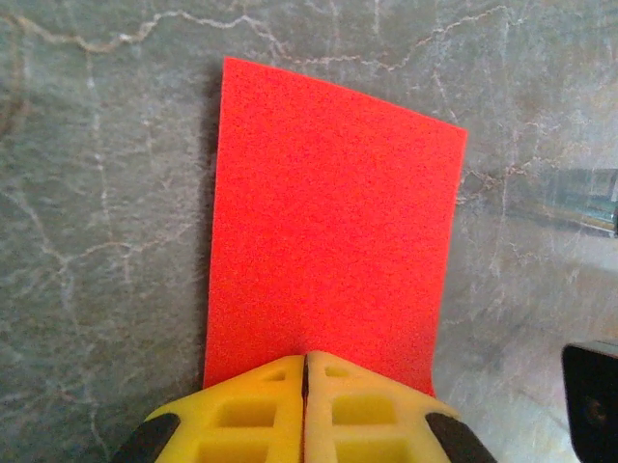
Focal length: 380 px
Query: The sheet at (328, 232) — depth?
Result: 3.7 inches
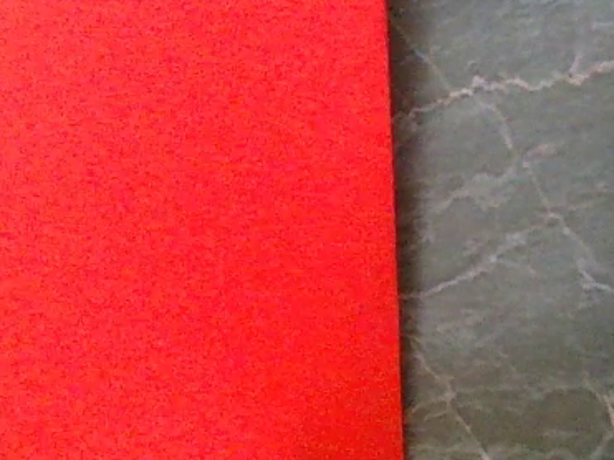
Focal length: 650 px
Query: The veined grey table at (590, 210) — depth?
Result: 2.7 inches
